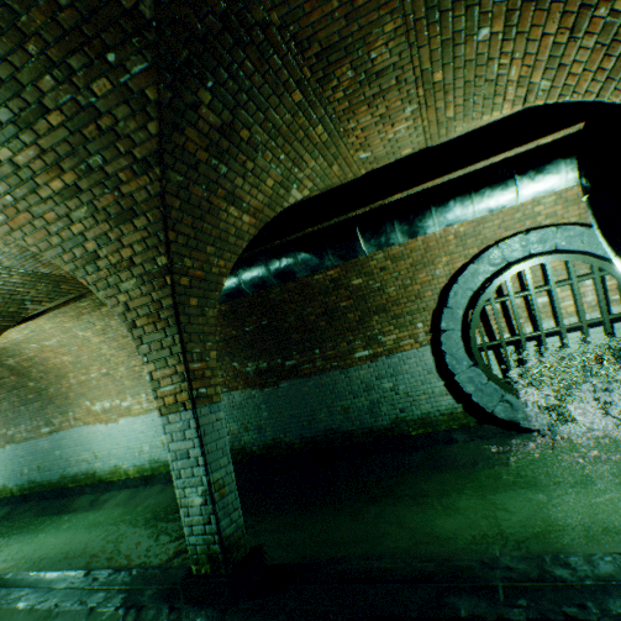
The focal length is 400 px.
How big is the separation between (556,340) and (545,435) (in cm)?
166

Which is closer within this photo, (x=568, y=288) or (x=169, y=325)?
(x=169, y=325)

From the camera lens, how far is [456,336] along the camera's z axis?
24.3ft

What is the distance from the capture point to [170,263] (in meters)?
3.62

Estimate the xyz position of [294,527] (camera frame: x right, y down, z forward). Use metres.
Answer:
(-0.27, 3.52, 6.12)

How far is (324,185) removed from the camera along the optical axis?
5.34m

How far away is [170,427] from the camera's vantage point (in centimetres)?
380

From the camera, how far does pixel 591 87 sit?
357 centimetres

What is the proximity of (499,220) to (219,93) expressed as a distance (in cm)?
547

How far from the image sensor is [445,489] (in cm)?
619

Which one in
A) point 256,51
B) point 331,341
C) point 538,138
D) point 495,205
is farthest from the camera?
point 331,341

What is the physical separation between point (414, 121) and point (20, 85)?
377cm

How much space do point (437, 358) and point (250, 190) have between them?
5157mm

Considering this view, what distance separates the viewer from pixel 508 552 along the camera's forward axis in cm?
387

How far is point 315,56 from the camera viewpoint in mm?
3391

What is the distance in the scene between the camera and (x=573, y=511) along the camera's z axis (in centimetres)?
482

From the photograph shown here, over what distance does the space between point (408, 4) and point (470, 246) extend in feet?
15.8

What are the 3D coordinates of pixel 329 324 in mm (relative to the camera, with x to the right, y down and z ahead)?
(373, 319, 8423)

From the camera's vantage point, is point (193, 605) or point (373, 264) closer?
point (193, 605)

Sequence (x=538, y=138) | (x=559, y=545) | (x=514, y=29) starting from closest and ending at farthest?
(x=514, y=29) < (x=559, y=545) < (x=538, y=138)

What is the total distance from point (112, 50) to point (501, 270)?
6.51m

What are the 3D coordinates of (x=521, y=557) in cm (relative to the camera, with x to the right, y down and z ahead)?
(175, 206, 323)
